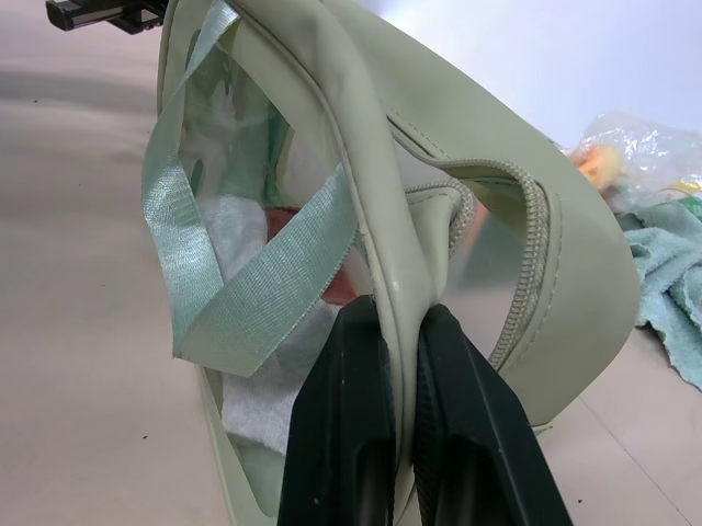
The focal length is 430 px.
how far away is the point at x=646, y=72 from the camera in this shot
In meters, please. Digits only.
0.563
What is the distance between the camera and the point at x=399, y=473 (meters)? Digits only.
0.070
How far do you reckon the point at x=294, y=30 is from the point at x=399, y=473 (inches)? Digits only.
4.3
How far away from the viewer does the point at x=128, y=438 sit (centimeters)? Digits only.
18.6
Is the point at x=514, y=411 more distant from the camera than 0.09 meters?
no
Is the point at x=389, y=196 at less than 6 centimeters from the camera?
no
